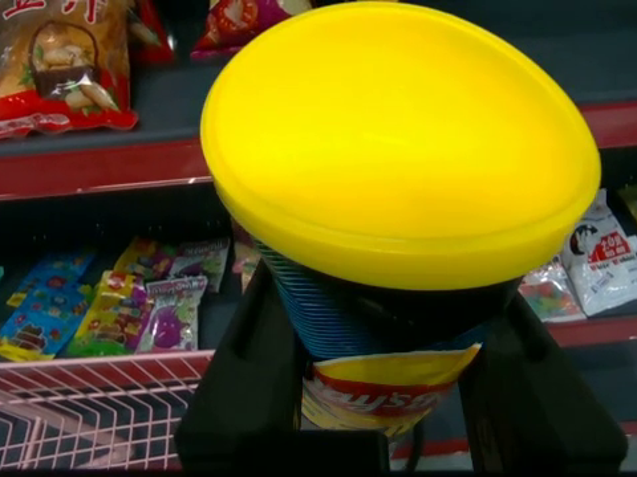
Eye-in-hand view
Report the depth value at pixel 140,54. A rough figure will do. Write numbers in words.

Twenty-one inches

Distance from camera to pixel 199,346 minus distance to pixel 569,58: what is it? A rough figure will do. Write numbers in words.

Eleven inches

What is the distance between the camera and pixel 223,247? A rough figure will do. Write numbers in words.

Thirty-three inches

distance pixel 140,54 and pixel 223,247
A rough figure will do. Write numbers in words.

Sixteen inches

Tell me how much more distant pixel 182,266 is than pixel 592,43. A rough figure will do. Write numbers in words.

Fourteen inches

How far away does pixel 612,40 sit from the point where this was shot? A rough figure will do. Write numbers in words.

Eighteen inches

